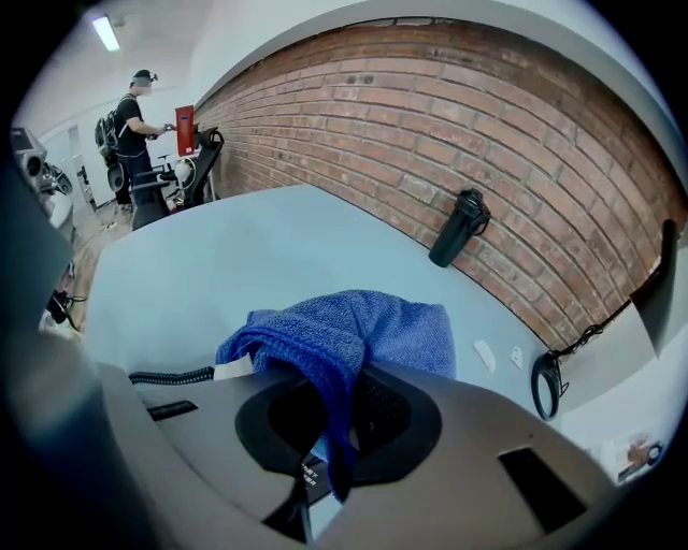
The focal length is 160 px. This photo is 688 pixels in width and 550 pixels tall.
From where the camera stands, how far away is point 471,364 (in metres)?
0.23

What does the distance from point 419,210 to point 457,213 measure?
0.13 meters

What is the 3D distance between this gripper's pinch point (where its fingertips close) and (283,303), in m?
0.16

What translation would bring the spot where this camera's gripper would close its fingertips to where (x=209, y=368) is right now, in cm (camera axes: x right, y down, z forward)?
(-14.2, 5.1, 2.4)

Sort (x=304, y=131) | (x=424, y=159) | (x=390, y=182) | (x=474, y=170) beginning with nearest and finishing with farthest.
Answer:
(x=474, y=170), (x=424, y=159), (x=390, y=182), (x=304, y=131)

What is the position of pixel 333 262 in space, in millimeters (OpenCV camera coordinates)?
(-23, -23, 332)

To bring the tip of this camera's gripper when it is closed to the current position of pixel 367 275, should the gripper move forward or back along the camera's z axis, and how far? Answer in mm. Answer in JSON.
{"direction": "forward", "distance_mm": 222}

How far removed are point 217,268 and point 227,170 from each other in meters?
1.71

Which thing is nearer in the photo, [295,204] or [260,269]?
[260,269]

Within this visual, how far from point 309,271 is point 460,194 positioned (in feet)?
1.29

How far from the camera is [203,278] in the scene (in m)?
0.23

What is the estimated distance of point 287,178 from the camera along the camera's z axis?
0.75 metres

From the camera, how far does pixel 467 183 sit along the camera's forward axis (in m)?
0.33

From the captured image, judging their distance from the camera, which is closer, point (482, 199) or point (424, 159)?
point (482, 199)

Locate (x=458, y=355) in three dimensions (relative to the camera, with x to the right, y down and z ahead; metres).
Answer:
(0.200, 0.144, 0.235)

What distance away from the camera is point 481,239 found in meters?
0.36

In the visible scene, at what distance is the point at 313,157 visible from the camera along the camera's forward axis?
59.4 cm

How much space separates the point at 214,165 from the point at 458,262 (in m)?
2.62

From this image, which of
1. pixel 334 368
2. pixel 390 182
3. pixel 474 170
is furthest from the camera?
pixel 390 182

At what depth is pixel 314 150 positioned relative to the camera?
575mm

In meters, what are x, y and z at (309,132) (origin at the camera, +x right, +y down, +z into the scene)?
(-0.152, -0.594, 0.547)

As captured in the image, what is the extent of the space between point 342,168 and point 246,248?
456 mm

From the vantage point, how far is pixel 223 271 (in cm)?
25.0

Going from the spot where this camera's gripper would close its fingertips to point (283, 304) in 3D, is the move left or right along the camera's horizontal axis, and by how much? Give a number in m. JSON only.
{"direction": "left", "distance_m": 0.088}

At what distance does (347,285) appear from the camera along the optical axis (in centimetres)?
29.7

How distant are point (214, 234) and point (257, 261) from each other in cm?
15.2

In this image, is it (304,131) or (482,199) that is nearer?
(482,199)
